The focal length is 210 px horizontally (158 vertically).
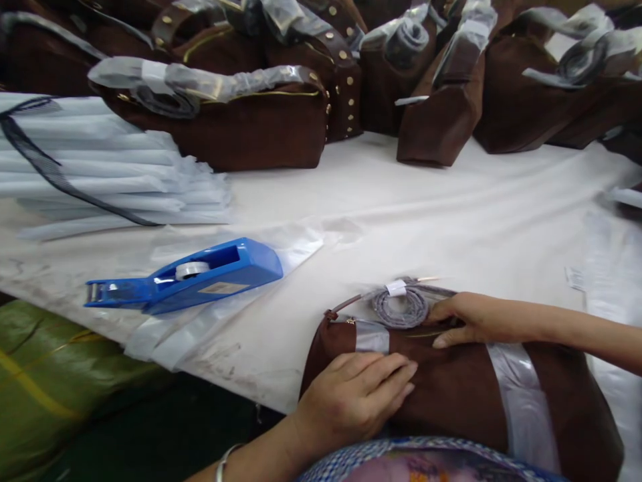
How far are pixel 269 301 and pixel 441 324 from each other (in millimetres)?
271

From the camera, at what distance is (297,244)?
0.392 meters

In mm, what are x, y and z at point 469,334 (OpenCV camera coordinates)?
(178, 147, 221)

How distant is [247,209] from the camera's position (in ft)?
1.453

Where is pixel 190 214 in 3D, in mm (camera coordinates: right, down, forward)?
(-232, -65, 424)

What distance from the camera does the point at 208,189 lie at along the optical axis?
0.434m

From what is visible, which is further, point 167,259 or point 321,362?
point 167,259

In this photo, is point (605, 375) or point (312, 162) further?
point (312, 162)

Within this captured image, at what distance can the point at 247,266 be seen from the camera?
0.293 meters

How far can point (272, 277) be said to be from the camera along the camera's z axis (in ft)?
1.179

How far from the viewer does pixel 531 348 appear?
20.8cm

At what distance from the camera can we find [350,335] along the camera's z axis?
0.865ft

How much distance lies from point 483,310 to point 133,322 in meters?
0.509

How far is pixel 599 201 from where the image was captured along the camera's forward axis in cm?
34.5

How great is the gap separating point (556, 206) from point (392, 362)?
1.673 feet

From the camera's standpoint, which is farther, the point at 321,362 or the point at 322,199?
the point at 322,199

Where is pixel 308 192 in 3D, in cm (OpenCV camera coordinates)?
(-2.3, -14.0, 46.2)

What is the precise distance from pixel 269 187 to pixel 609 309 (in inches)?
27.04

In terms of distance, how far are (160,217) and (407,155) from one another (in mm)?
509

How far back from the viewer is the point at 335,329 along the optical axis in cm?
27.3

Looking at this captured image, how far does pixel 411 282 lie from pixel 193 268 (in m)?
0.308
